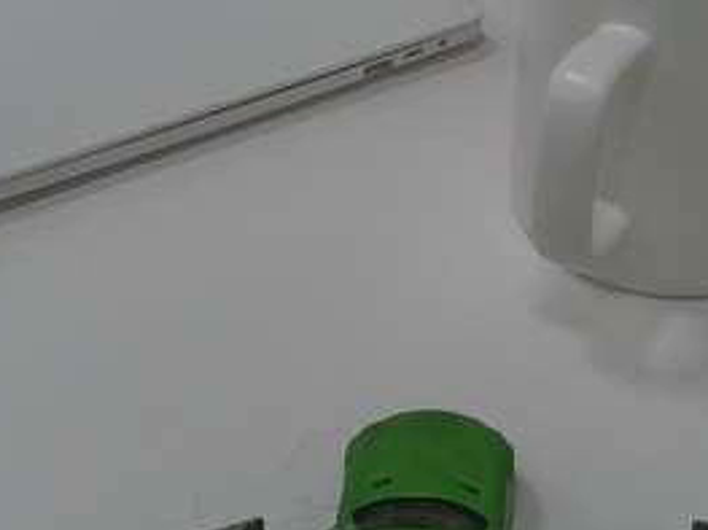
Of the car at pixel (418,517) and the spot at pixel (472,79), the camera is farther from the spot at pixel (472,79).
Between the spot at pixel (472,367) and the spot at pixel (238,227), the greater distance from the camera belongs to the spot at pixel (238,227).
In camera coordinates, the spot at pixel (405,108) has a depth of 0.366 meters.
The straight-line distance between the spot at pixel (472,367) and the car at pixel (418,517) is 0.068 meters.
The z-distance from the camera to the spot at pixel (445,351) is 0.275 meters.
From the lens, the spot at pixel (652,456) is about 0.243 meters away.
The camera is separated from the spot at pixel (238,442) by 0.256 meters.
